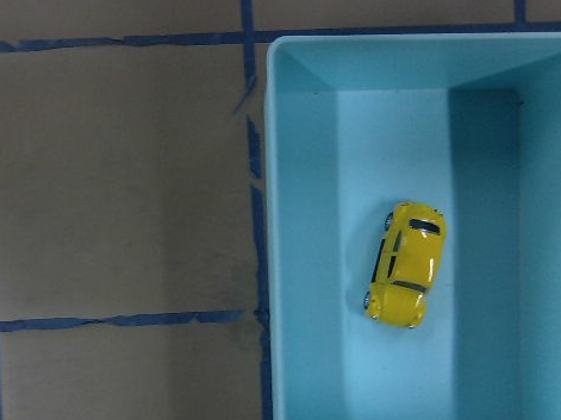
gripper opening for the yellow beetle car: 5 centimeters
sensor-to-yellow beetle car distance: 44 centimeters
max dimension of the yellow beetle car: 10 centimeters
